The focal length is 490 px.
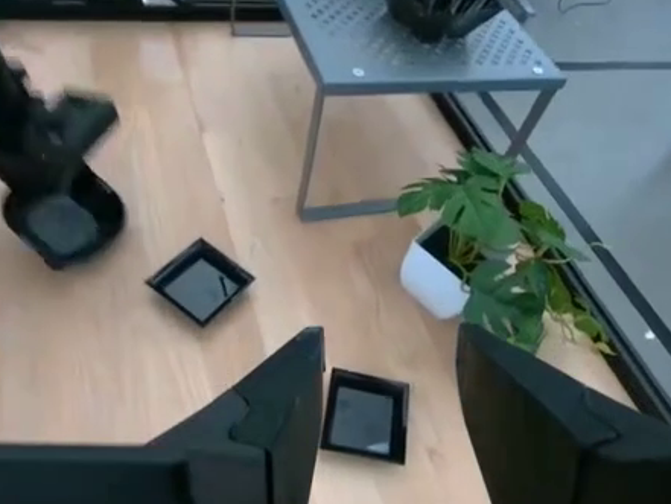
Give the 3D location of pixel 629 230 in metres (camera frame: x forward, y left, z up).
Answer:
(1.859, -1.119, 0.080)

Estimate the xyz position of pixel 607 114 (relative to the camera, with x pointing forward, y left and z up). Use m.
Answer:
(2.330, -1.296, 0.651)

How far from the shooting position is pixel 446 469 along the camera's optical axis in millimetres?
360

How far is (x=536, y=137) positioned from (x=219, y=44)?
181.1cm

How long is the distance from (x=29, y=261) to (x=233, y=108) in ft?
0.874

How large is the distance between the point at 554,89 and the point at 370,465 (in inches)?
13.97

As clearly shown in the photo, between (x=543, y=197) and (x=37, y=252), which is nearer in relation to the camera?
(x=37, y=252)

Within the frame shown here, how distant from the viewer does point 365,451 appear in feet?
1.136

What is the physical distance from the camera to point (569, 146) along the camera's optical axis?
2.111 meters

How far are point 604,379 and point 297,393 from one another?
44.6 cm

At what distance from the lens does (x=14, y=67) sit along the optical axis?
1.081 feet

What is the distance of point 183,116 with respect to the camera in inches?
20.85

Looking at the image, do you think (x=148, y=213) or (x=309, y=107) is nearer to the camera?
(x=148, y=213)

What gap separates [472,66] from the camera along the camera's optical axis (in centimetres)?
41.3

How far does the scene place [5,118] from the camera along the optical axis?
0.318 meters

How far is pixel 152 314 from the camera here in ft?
1.267

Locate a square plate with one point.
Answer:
[365, 414]

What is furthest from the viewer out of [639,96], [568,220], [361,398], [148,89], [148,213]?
[639,96]
